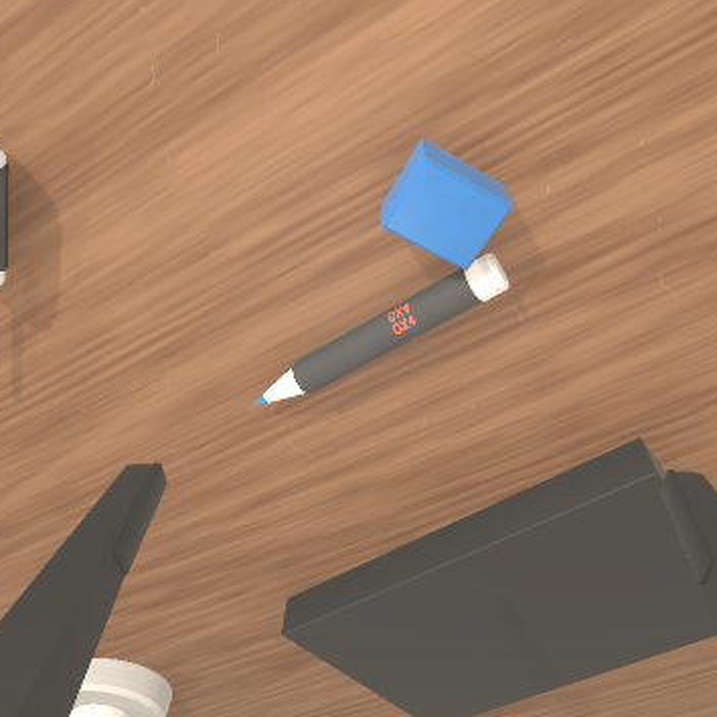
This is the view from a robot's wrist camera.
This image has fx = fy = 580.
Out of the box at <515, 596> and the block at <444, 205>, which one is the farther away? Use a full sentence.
From the camera's viewpoint, the farther of the box at <515, 596> and the block at <444, 205> is the box.
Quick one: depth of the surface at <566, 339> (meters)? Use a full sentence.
Looking through the camera, the surface at <566, 339> is about 0.266 meters away.
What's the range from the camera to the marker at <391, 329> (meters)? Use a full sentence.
The depth of the marker at <391, 329> is 0.249 meters.
